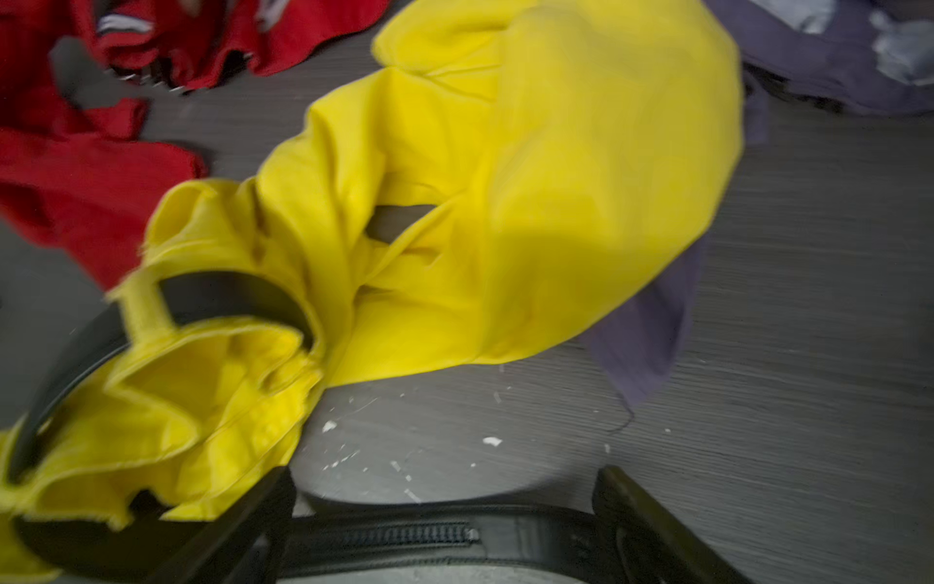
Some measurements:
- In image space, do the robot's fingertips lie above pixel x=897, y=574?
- Yes.
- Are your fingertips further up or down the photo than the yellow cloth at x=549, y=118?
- In the photo, the fingertips appear further down.
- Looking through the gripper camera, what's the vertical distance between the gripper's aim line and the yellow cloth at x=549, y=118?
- It's 3.5 in up.
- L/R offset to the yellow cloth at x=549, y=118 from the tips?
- It's 2.0 in right.
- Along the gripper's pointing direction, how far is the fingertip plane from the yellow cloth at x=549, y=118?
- About 5.2 in, forward only.
